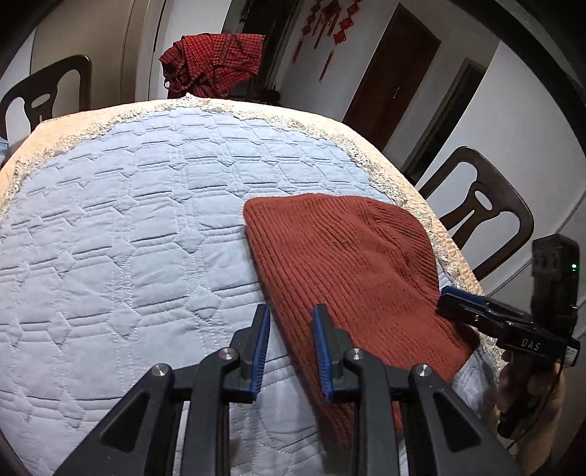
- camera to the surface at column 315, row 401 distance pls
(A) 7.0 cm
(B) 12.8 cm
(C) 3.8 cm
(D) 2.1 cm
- B
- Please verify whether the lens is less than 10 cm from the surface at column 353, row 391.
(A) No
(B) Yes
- B
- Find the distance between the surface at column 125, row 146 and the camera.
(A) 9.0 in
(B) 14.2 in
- A
